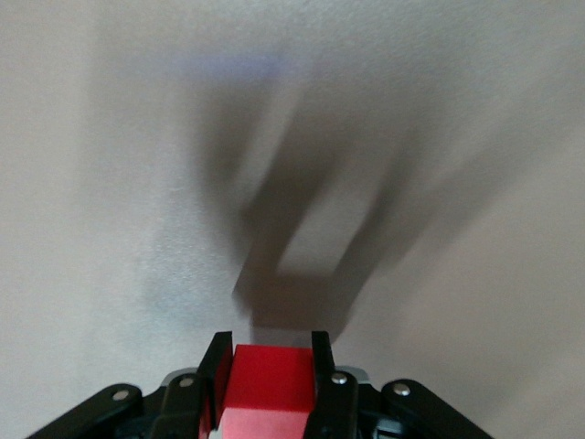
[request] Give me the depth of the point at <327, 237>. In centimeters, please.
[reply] around 15.1 cm
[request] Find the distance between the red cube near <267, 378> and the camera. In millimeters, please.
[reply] around 139 mm
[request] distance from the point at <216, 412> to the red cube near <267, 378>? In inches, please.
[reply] around 0.9 in
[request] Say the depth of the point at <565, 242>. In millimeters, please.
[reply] around 150 mm
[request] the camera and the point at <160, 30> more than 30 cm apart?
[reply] nope
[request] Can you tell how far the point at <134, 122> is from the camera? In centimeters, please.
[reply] around 12.9 cm
